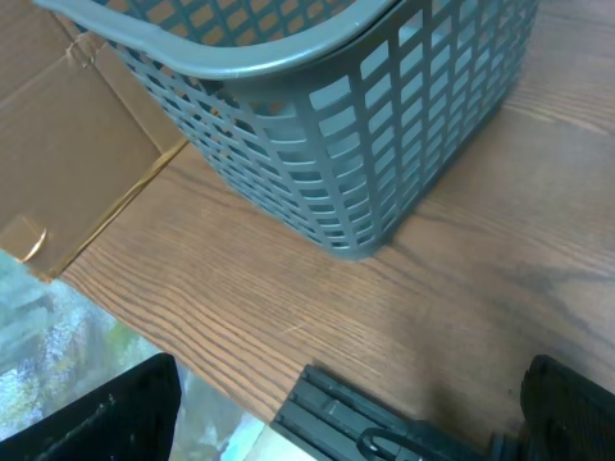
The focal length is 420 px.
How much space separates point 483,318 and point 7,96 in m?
0.518

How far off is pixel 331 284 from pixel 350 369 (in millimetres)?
91

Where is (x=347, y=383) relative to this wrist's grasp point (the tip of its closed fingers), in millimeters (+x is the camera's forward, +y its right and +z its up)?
(280, 29, -105)

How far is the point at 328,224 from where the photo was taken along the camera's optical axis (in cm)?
36.0

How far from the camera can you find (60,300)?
581 millimetres

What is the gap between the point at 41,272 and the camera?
0.543m

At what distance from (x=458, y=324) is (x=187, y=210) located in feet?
1.192

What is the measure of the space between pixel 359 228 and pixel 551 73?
0.373 m

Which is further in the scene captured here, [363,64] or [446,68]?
[446,68]

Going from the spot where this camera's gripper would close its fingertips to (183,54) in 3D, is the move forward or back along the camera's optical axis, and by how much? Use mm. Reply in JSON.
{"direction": "forward", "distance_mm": 112}

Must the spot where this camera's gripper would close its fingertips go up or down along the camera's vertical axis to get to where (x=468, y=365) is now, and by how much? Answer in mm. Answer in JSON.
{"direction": "down", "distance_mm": 85}

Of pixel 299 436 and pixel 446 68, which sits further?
pixel 299 436

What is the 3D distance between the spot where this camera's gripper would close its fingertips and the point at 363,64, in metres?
0.205

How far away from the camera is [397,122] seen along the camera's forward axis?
0.290m

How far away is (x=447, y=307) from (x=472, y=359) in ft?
0.171

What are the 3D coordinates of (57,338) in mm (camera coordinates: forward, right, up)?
(599, -340, -148)

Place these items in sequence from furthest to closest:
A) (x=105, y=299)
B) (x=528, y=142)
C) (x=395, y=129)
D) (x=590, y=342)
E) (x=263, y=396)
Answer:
(x=105, y=299), (x=528, y=142), (x=263, y=396), (x=590, y=342), (x=395, y=129)

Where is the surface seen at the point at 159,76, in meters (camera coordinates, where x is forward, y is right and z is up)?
(0.304, -0.104, 0.109)

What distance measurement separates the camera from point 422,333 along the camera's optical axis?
380mm

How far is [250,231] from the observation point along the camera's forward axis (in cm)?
50.8

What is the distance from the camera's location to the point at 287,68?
0.610ft

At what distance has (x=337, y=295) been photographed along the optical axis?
0.428m

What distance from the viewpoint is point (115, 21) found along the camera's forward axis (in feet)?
0.800

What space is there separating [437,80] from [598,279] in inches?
9.52

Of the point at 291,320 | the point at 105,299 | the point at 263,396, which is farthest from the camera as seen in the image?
the point at 105,299

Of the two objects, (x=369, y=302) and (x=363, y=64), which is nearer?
(x=363, y=64)

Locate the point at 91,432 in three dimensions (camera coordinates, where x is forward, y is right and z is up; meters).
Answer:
(0.069, -0.034, -0.032)
